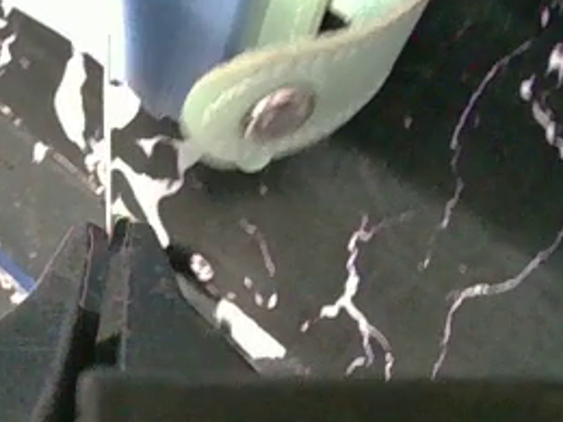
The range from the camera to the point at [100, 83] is 8 in.
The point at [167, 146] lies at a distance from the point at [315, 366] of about 2 in.
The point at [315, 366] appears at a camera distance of 8 in.
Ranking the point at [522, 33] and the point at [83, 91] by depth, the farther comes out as the point at [83, 91].
